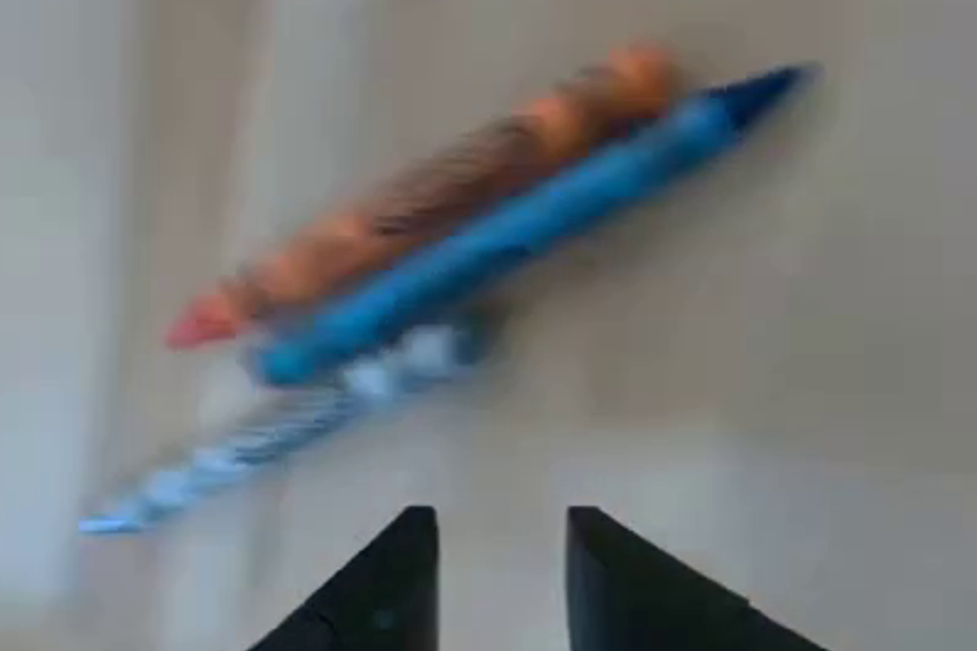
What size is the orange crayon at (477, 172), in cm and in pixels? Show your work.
True size ~ 9.3 cm
Edge pixels: (172, 342), (674, 63)
Size in pixels = sqrt((674 - 172)**2 + (342 - 63)**2) = 574 px
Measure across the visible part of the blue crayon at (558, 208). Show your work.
True size ~ 9.4 cm
Edge pixels: (261, 377), (804, 70)
Size in pixels = sqrt((804 - 261)**2 + (377 - 70)**2) = 624 px
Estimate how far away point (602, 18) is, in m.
0.109
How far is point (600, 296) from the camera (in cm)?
12.2
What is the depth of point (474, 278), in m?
0.121
